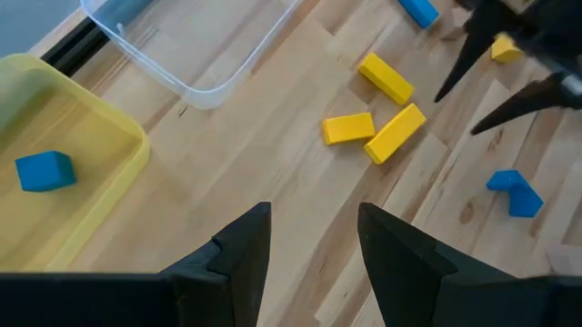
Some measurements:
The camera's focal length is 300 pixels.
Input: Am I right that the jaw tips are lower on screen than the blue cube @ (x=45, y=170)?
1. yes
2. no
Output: 1.
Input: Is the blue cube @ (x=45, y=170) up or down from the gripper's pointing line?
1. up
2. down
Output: 2.
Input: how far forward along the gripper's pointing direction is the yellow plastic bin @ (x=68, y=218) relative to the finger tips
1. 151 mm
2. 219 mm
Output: 1.
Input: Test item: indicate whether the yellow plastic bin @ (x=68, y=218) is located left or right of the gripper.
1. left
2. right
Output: 1.
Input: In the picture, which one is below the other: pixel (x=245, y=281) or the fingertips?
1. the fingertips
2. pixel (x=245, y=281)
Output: 2.
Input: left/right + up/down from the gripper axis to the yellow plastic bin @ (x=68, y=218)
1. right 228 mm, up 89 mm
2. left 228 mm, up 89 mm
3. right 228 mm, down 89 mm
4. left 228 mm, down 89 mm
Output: 4.
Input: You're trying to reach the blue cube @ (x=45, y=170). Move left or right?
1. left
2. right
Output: 1.
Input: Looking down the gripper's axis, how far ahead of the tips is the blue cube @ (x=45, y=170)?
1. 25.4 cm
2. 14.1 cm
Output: 2.
